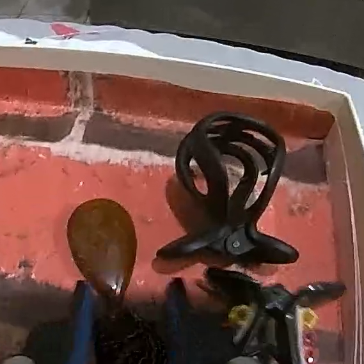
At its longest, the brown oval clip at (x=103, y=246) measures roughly 3.6 cm.
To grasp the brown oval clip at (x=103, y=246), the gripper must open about 2.4 cm.
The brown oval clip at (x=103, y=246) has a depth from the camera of 13.8 cm.
